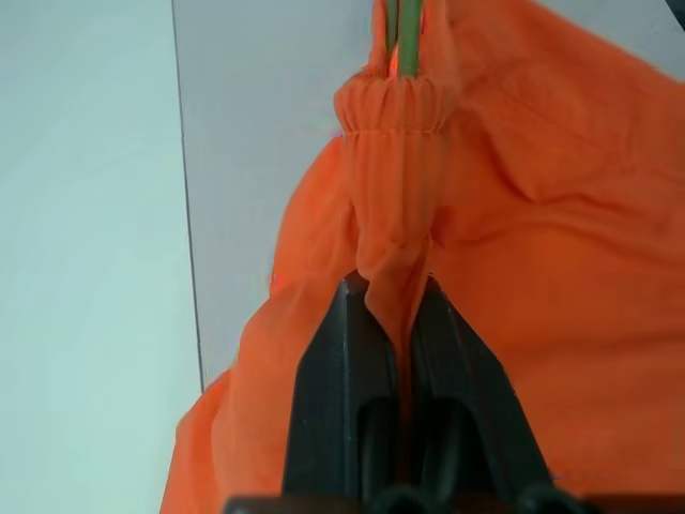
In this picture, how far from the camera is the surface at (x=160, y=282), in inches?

13.5

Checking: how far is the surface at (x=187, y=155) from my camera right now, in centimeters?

36.8

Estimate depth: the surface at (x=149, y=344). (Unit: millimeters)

329

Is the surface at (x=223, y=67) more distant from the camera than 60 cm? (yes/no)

no

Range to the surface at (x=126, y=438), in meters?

0.316

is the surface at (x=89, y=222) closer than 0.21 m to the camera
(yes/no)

no

